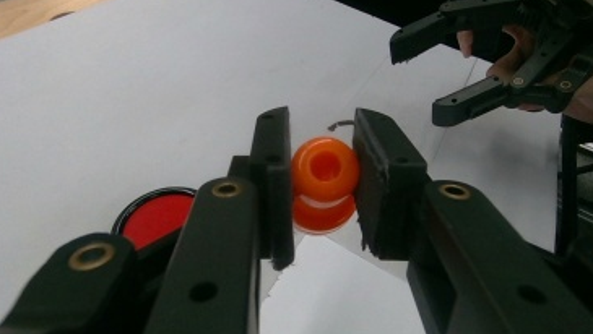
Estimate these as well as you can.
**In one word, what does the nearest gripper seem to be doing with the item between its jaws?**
Holding

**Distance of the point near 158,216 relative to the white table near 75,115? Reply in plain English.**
Around 0.128 metres, point to point.

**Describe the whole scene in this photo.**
A dark gripper holds a shiny orange object between its two jaws, above a pale surface. A round red item with a black rim lies partly hidden behind the gripper on the left. At the upper right, a hand is holding another dark gripper.

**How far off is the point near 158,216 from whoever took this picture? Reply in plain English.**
Close to 0.215 metres.

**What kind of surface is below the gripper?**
It is a flat white surface, like a tabletop.

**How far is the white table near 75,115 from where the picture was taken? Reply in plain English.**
About 0.274 metres from the camera.

